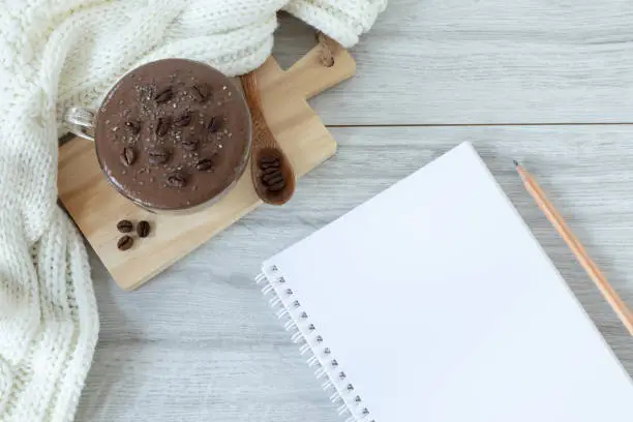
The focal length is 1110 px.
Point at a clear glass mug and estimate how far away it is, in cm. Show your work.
Position in the image: (93, 119)
Edges: (68, 129), (250, 142)
Apparent span = √((250 - 68)² + (142 - 129)²) = 182 px
Real span ≈ 10.9 cm
Depth = focal length · real span / apparent span = 1110 · 10.9 / 182 = 66.5 cm
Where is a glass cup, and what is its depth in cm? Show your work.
Position in the image: (182, 144)
Edges: (66, 125), (250, 142)
Apparent span = √((250 - 66)² + (142 - 125)²) = 185 px
Real span ≈ 10.9 cm
Depth = focal length · real span / apparent span = 1110 · 10.9 / 185 = 65.4 cm
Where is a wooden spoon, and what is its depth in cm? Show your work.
Position in the image: (267, 152)
Edges: (246, 73), (279, 204)
Apparent span = √((279 - 246)² + (204 - 73)²) = 135 px
Real span ≈ 8.6 cm
Depth = focal length · real span / apparent span = 1110 · 8.6 / 135 = 70.7 cm
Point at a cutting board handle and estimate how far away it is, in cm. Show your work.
Position in the image: (320, 68)
Edges: (287, 87), (349, 53)
Apparent span = √((349 - 287)² + (87 - 53)²) = 71 px
Real span ≈ 4.7 cm
Depth = focal length · real span / apparent span = 1110 · 4.7 / 71 = 73.5 cm
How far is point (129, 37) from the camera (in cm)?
70.1
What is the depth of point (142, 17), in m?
0.704
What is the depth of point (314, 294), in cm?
70.6
